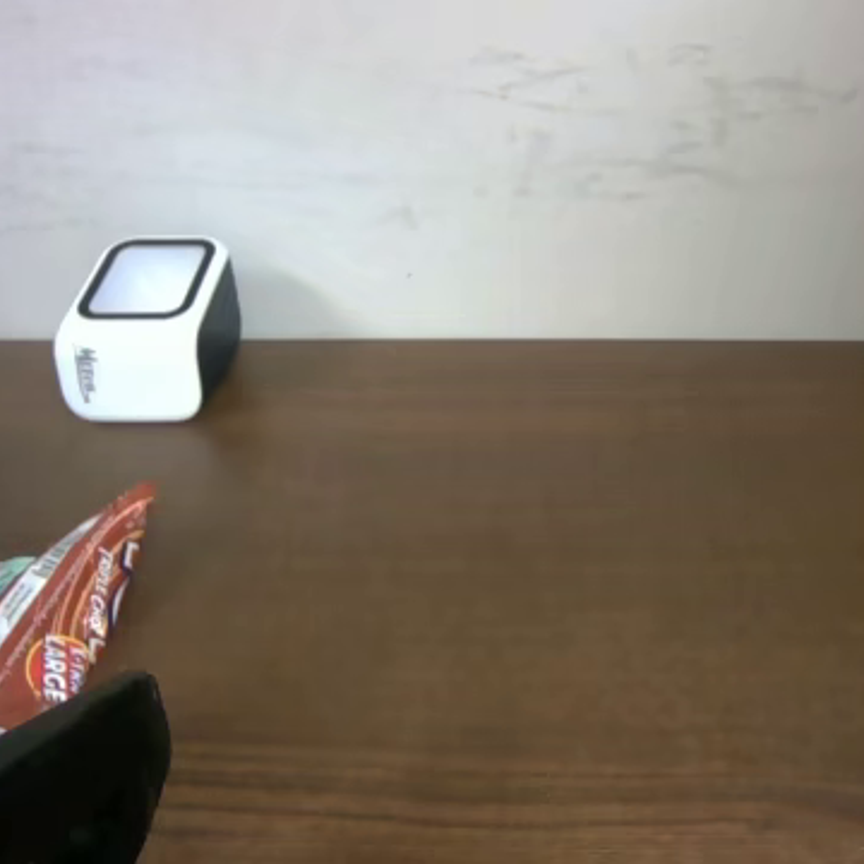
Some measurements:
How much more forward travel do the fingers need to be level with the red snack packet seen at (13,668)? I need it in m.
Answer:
0.159
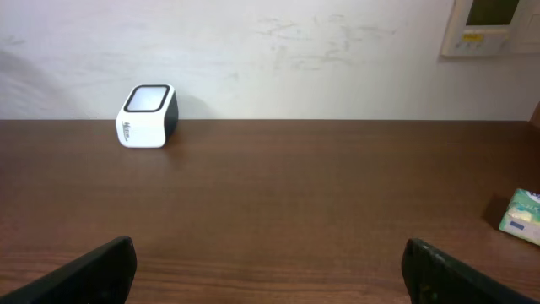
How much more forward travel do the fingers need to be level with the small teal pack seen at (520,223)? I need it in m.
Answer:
0.179
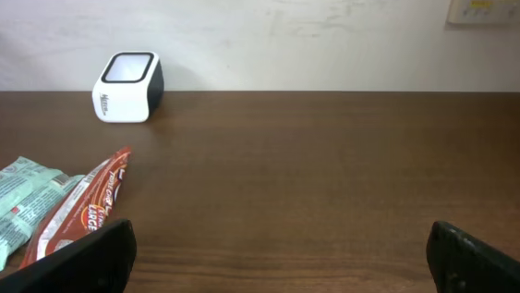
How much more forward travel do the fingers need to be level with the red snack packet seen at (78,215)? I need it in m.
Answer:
0.161
